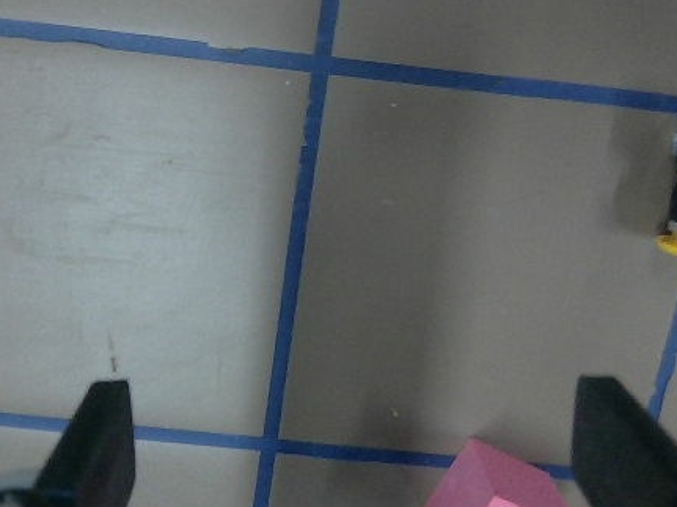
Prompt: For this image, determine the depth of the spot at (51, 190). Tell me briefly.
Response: Roughly 414 millimetres from the viewpoint.

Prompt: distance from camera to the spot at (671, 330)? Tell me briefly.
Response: The camera is 464 millimetres from the spot at (671, 330).

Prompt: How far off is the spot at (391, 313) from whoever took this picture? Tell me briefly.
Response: 449 millimetres or so.

